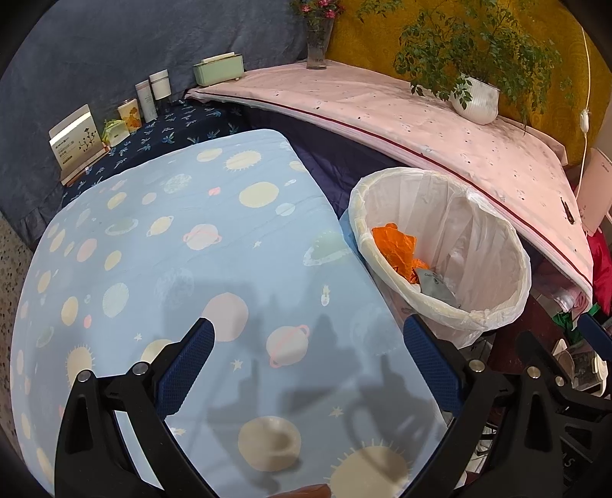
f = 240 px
Prompt: How far away from the viewer does pixel (308, 356) sit? In inches, please. No need to be exact. Write numbers in words.
Response: seven inches

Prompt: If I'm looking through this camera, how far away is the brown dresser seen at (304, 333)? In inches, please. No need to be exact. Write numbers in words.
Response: not visible

Prompt: Locate the blue planet-print table with one point.
Response: (172, 268)

